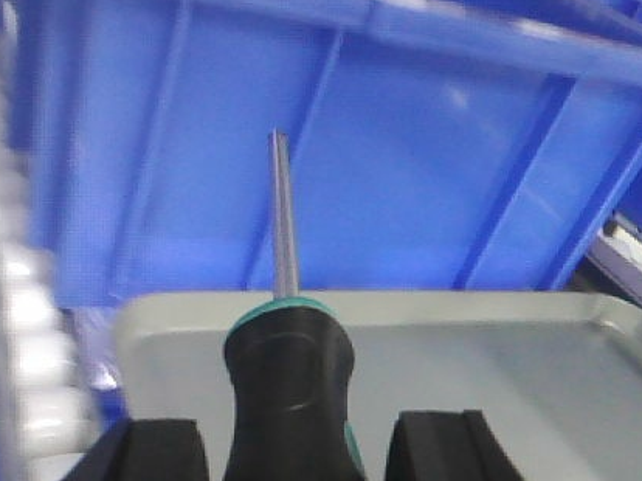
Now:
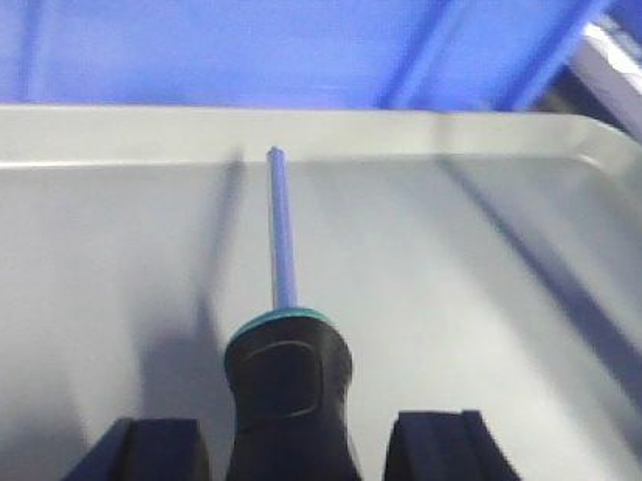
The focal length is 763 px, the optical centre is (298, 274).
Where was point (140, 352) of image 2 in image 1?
hidden
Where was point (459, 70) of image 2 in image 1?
[506, 263]
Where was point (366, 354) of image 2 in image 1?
hidden
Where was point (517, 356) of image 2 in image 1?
[559, 450]
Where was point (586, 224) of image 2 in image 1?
[610, 368]
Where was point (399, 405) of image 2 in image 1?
hidden
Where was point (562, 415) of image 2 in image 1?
out of view
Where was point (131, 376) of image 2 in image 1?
hidden
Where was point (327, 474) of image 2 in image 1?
on the gripper
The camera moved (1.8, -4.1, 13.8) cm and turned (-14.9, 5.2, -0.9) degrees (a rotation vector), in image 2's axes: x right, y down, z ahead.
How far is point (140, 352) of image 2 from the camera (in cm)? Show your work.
Same point in image 1: hidden, so can't triangulate
Estimated depth ≈ 20.4 cm
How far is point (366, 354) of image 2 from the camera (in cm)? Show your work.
Same point in image 1: hidden, so can't triangulate
Estimated depth ≈ 23.4 cm
